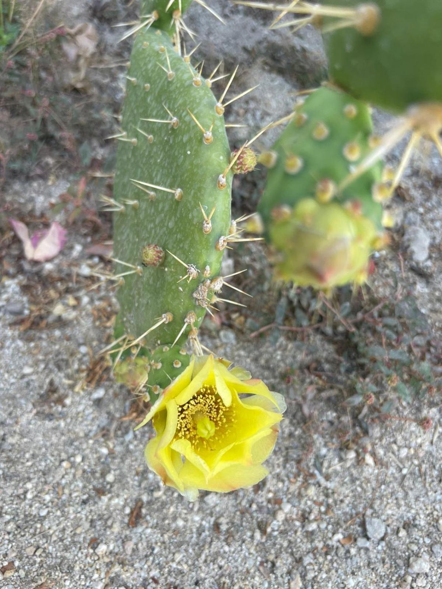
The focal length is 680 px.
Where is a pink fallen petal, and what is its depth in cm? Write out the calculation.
Position in the image: (41, 241)
Edge pixels: (15, 234), (63, 246)
Size in the image = √((63 − 15)² + (246 − 234)²) = 49 px
True size ≈ 3.7 cm
Depth = focal length × true size ÷ size in the image = 680 × 3.7 ÷ 49 = 51.3 cm
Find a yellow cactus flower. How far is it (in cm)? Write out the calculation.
Position in the image: (213, 428)
Edge pixels: (165, 483), (255, 378)
Size in the image = √((255 − 165)² + (483 − 378)²) = 138 px
True size ≈ 6.6 cm
Depth = focal length × true size ÷ size in the image = 680 × 6.6 ÷ 138 = 32.5 cm
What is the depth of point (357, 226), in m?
0.222
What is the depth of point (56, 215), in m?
0.534
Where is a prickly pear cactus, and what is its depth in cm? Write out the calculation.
Position in the image: (169, 194)
Edge pixels: (167, 35), (178, 359)
Size in the image = √((178 − 167)² + (359 − 35)²) = 324 px
True size ≈ 17.0 cm
Depth = focal length × true size ÷ size in the image = 680 × 17.0 ÷ 324 = 35.7 cm
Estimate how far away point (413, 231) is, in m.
0.520
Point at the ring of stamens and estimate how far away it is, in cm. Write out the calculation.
Position in the image: (204, 419)
Edge pixels: (194, 449), (215, 388)
Size in the image = √((215 − 194)² + (449 − 388)²) = 65 px
True size ≈ 3.3 cm
Depth = focal length × true size ÷ size in the image = 680 × 3.3 ÷ 65 = 34.5 cm
